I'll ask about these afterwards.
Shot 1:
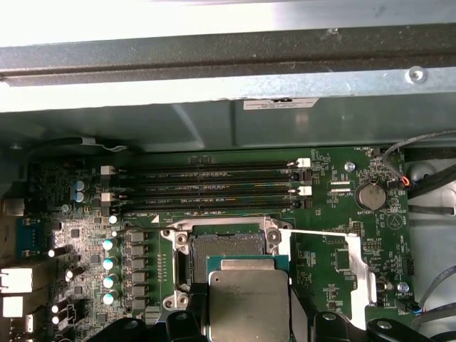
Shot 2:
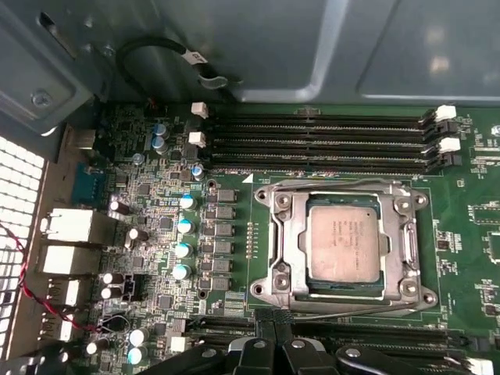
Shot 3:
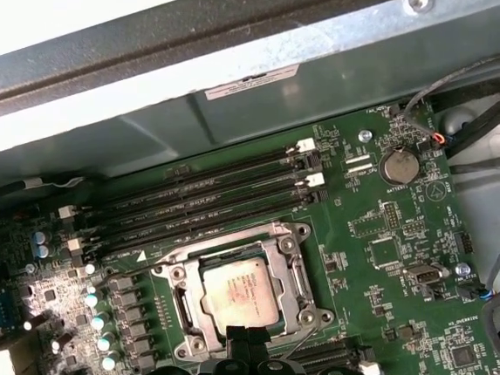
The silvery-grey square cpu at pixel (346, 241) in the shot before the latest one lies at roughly 17.2 centimeters from the camera.
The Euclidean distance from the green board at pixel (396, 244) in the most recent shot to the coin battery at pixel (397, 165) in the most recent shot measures 4.9 centimeters.
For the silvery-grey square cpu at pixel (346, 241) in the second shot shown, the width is 4.0 centimeters.
